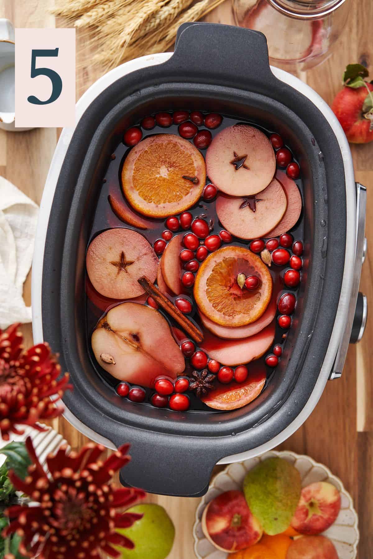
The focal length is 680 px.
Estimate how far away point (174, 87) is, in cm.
60.3
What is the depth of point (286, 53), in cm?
65.6
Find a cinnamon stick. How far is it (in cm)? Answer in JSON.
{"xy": [171, 310], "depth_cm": 65.0}
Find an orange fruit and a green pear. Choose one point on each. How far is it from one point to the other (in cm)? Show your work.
Orange fruit: pixel (163, 175), depth ≈ 65.0 cm
Green pear: pixel (273, 493), depth ≈ 67.0 cm
Difference in the image plane ≈ 32.7 cm
Depth difference = 67.0 − 65.0 = 2.0 cm
Distance = √(difference in the image plane² + depth difference²) = √(32.7² + 2.0²) = 32.8 cm
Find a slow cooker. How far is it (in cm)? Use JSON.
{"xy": [324, 281], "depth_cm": 59.0}
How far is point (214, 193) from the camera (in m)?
0.657
